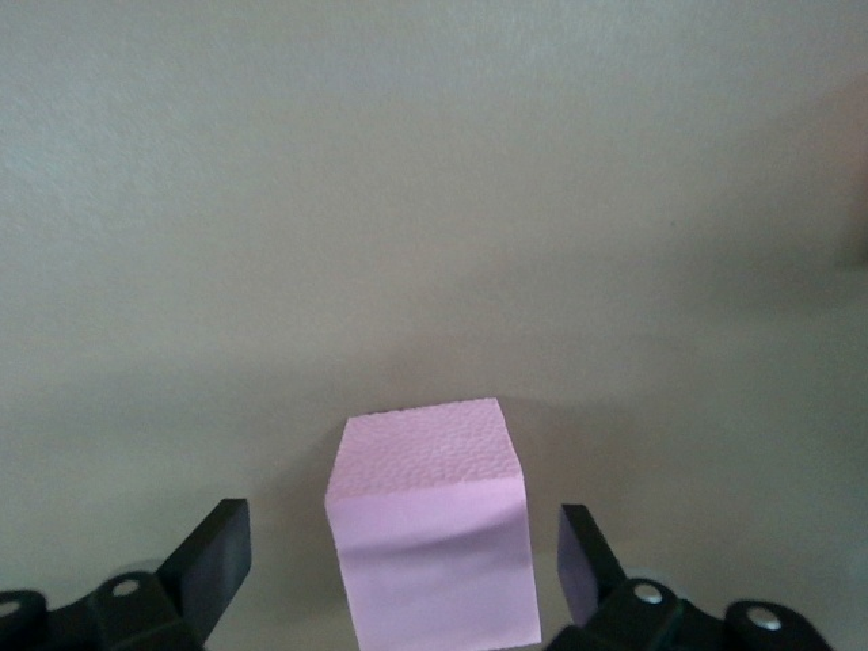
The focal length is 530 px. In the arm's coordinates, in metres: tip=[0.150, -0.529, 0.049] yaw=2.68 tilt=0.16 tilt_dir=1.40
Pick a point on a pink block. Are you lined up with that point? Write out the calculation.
Pink block: pixel (426, 502)
Going straight down, the gripper lands at: (405, 530)
Error right in the image ≈ 0.006 m
Error up in the image ≈ 0.014 m
Image right, in the arm's axes = (cos(yaw), sin(yaw)) = (cos(2.68), sin(2.68)) = (-0.895, 0.445)
Image up, in the arm's axes = (-sin(yaw), cos(yaw)) = (-0.445, -0.895)
Move = error right × image right + error up × image up = 0.006 × (-0.895, 0.445) + 0.014 × (-0.445, -0.895) = (-0.012, -0.010) m
Target = tip + move = (0.150, -0.529) + (-0.012, -0.010) = (0.138, -0.539) m
Length of the move = √((-0.012)² + (-0.010)²) = 0.016 m
Lined up (within 0.02 m)? 0.016 < 0.02, so yes
